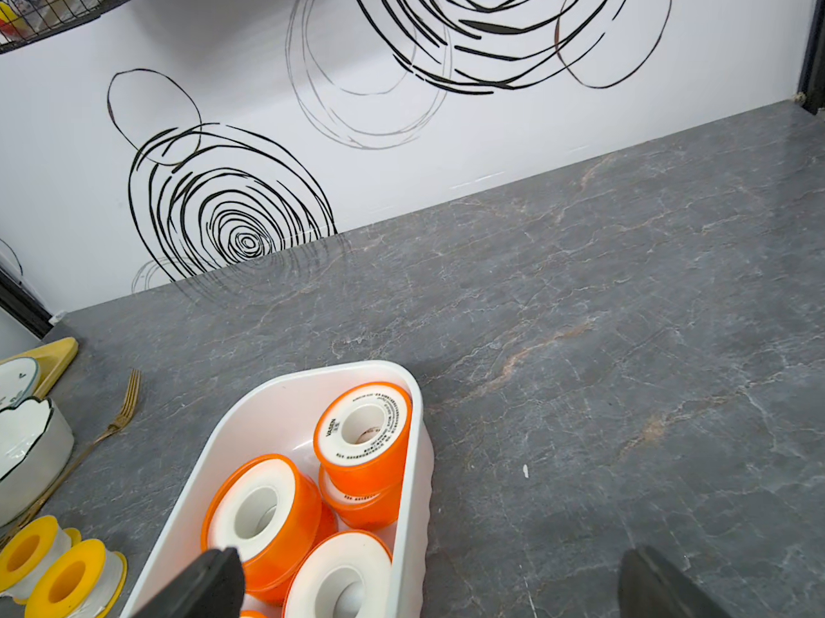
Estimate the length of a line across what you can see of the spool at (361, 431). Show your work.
Real size: about 7.3 cm
Opposite edges: (354, 496), (367, 383)
Size in pixels = sqrt((367 - 354)^2 + (496 - 383)^2) = 114 px
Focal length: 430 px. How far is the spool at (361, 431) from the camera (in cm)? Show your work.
Depth = focal length * real size / size in pixels = 430 * 7.3 / 114 = 27.5 cm
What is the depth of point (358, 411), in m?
0.302
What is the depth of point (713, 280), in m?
0.345
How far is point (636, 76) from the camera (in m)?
0.509
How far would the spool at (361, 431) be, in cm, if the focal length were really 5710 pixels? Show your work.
Depth = focal length * real size / size in pixels = 5710 * 7.3 / 114 = 365.6 cm
